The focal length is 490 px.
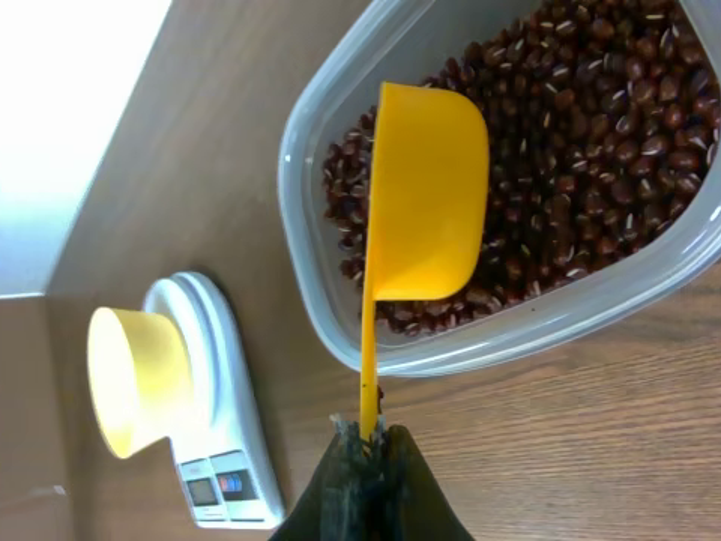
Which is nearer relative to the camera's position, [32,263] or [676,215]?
[676,215]

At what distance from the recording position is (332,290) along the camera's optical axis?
200 mm

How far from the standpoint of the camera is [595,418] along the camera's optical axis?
18.6 centimetres

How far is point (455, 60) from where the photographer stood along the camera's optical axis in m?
0.176

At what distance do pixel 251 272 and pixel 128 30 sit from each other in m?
0.310

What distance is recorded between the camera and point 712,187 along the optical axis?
0.094m

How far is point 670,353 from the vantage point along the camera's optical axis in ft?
0.541

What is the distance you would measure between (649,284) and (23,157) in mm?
755

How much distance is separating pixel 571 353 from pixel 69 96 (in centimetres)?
60.7

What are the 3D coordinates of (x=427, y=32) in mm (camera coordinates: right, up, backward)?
(23, 81, -165)

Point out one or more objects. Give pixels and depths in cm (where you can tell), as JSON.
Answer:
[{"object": "beans", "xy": [582, 134], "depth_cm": 15.2}, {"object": "scoop", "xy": [424, 196]}]

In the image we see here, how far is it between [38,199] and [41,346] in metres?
0.460

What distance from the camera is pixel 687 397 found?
16.1cm

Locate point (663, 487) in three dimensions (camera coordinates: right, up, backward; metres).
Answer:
(0.109, -0.078, -0.169)

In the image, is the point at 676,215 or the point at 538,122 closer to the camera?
the point at 676,215

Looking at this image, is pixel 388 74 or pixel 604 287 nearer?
pixel 604 287

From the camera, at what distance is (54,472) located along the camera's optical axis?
3.269 feet

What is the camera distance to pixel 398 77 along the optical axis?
182 mm
